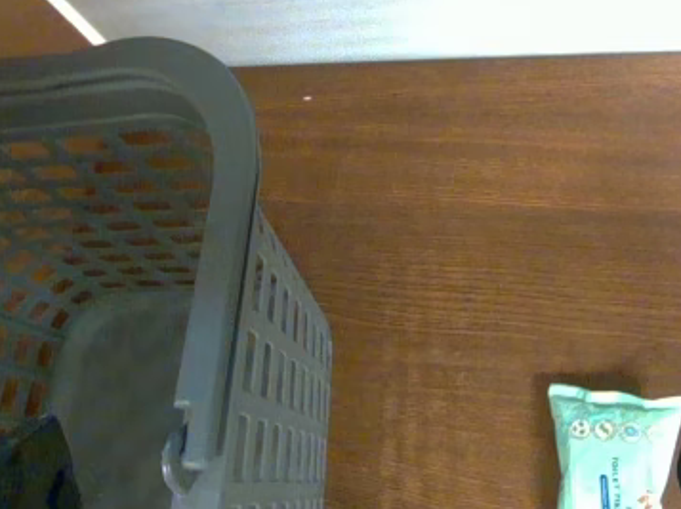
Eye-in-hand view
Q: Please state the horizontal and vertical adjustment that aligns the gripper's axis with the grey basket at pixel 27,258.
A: 26.1 cm to the left; 14.8 cm down
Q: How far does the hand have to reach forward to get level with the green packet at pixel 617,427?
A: 22.9 cm
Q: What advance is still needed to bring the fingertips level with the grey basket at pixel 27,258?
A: 32.7 cm
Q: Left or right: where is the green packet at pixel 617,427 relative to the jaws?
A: right
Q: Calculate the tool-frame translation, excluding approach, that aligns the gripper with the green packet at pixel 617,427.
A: 15.2 cm to the right; 21.7 cm down
